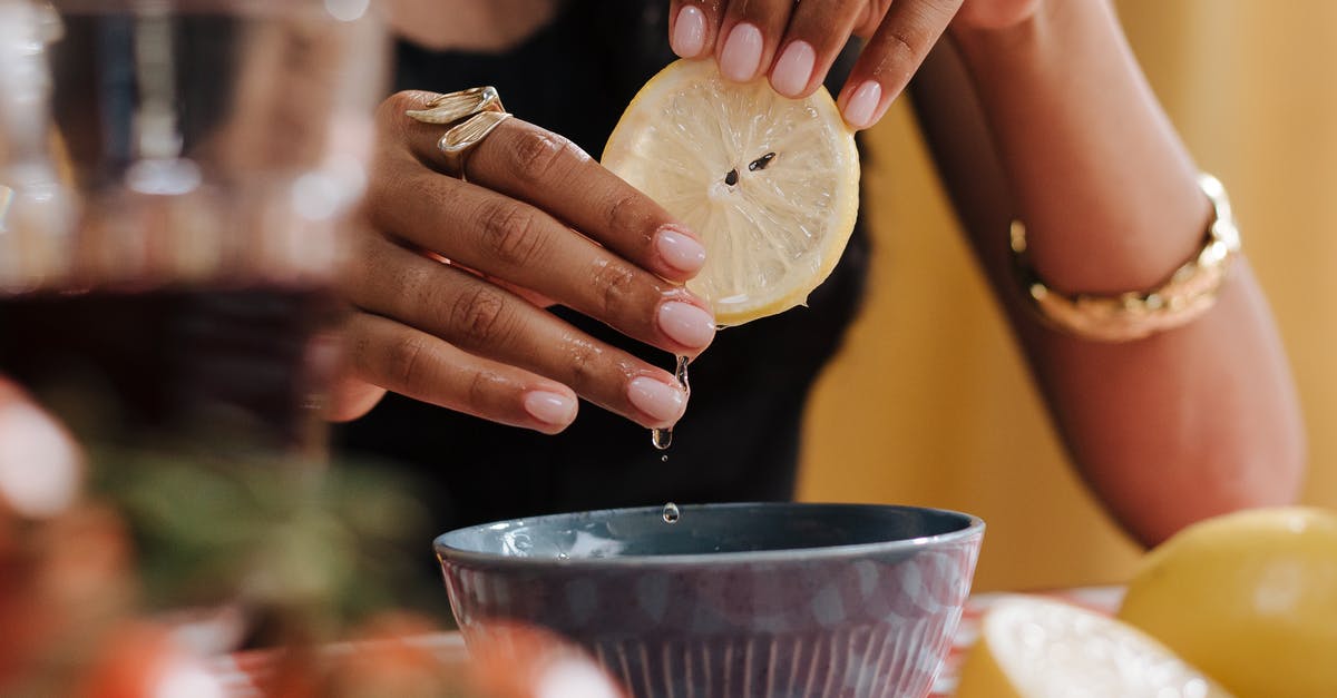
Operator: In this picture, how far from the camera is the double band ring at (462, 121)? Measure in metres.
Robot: 0.514 metres
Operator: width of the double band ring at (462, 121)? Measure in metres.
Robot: 0.022 metres
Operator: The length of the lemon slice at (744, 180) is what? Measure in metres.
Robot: 0.065 metres
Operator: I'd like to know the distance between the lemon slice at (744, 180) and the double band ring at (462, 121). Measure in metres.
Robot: 0.082 metres
